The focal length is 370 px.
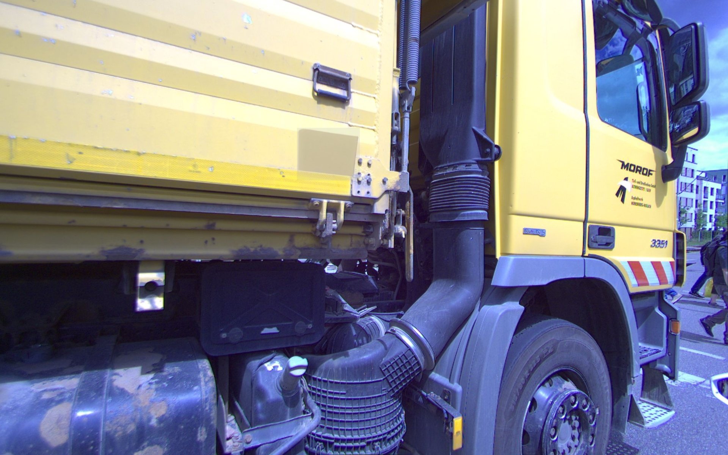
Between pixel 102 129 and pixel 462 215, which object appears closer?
pixel 102 129

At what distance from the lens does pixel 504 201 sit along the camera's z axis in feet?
5.87

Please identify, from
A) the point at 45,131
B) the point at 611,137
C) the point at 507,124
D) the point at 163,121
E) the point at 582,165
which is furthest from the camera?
the point at 611,137

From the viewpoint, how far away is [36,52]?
40.0 inches

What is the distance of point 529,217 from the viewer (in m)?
1.64

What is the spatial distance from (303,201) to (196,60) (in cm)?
63

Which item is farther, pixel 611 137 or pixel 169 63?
pixel 611 137

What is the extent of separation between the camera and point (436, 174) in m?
1.63

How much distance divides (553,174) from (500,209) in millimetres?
270

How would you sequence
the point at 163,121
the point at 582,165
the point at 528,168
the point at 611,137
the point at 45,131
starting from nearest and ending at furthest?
1. the point at 45,131
2. the point at 163,121
3. the point at 528,168
4. the point at 582,165
5. the point at 611,137

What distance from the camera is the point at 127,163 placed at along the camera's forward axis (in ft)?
3.80

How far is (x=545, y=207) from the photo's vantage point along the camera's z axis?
5.28 feet

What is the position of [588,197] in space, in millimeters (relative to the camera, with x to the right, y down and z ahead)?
(1108, -156, 1867)

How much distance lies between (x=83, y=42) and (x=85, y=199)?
17.2 inches

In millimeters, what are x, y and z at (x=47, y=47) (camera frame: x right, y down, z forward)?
(-877, -482, 1026)

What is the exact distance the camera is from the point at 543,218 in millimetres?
1777

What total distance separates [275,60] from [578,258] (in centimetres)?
166

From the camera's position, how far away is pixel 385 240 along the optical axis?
2630mm

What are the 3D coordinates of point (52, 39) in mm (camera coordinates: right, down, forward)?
(-863, -504, 1026)

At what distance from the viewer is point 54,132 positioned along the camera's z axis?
1033 millimetres

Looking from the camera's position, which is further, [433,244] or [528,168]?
[433,244]

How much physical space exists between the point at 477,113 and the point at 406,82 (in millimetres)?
560

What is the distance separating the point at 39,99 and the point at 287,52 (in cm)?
69
